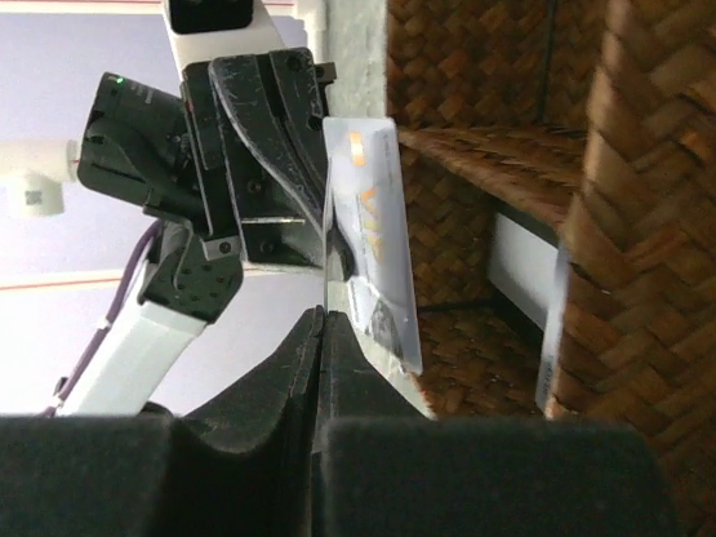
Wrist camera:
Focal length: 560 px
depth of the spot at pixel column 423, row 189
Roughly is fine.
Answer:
0.26 meters
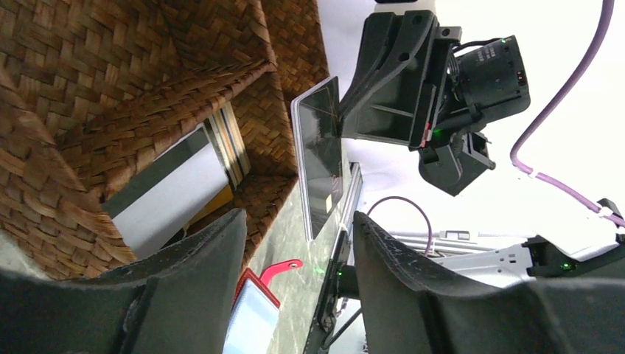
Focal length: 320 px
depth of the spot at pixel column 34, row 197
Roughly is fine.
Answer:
0.11 meters
